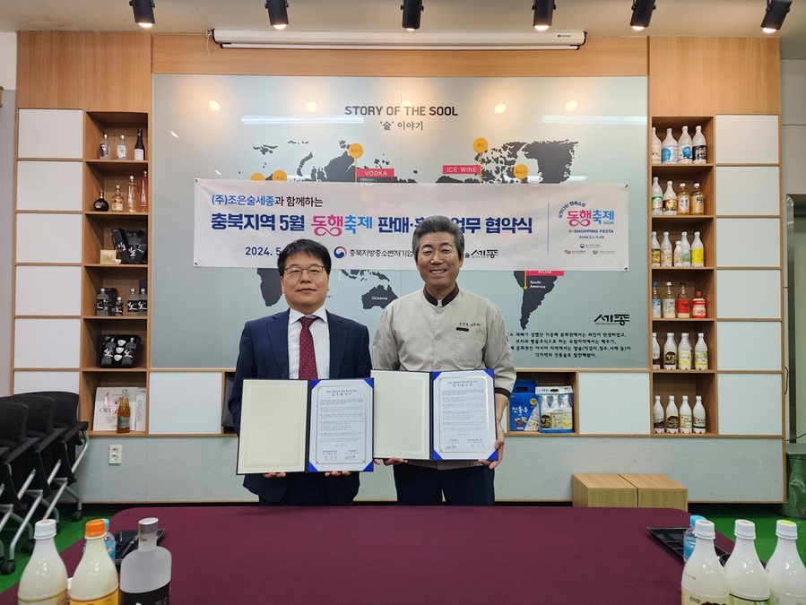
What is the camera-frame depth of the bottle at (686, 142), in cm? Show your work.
Edges: (685, 125), (685, 164)
True size across the line of sight ≈ 26.9 cm
Apparent size = 164 - 125 = 39 px
Focal length ≈ 540 px
Distance from the camera = focal length × true size / apparent size = 540 × 26.9 / 39 = 372.5 cm
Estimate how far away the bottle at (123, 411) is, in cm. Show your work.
Edges: (124, 389), (123, 433)
True size across the line of sight ≈ 29.8 cm
Apparent size = √((124 - 123)² + (433 - 389)²) = 44 px
Distance from the camera = focal length × true size / apparent size = 540 × 29.8 / 44 = 365.7 cm
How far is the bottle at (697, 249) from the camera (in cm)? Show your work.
Edges: (697, 231), (697, 267)
True size across the line of sight ≈ 25.1 cm
Apparent size = 267 - 231 = 36 px
Distance from the camera = focal length × true size / apparent size = 540 × 25.1 / 36 = 376.5 cm
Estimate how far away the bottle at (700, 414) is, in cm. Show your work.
Edges: (699, 395), (699, 433)
True size across the line of sight ≈ 26.3 cm
Apparent size = 433 - 395 = 38 px
Distance from the camera = focal length × true size / apparent size = 540 × 26.3 / 38 = 373.7 cm
